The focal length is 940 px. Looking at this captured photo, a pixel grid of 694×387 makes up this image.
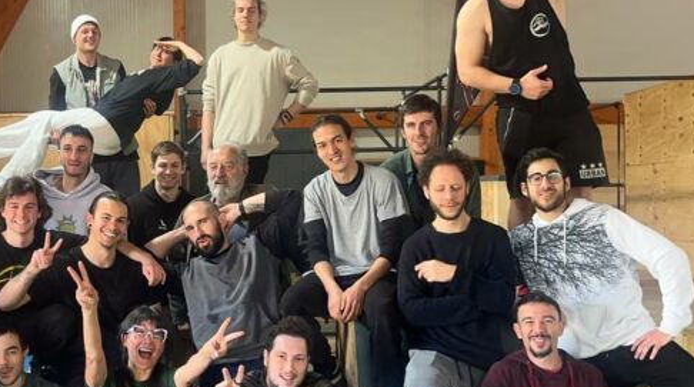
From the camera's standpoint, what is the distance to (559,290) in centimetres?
330

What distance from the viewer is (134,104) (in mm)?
4756

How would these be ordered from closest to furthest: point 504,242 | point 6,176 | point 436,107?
point 504,242, point 436,107, point 6,176

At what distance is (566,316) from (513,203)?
0.64 m

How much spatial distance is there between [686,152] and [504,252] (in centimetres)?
670

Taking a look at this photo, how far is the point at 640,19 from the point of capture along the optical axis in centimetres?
1145

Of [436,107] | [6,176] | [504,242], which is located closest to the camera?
[504,242]

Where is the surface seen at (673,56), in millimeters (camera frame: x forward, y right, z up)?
(11438, 3607, 1523)

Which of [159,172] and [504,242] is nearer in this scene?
[504,242]

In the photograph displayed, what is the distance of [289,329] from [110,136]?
81.5 inches

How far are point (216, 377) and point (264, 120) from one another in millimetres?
1884

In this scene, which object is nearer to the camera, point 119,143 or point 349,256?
point 349,256

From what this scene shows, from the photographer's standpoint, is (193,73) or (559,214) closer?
(559,214)

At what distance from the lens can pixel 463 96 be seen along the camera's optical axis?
6.12 metres

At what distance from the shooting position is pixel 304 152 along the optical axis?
28.5ft

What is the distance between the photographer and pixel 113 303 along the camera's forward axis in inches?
135

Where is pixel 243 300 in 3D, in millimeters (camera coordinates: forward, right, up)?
(3471, -383, -396)

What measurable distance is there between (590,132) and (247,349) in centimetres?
146

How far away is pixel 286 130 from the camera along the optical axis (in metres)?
9.34

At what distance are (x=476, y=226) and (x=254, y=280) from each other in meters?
0.84

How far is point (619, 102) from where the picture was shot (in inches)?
436

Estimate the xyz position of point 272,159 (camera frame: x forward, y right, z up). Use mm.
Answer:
(8717, -695, 316)

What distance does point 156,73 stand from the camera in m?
4.80
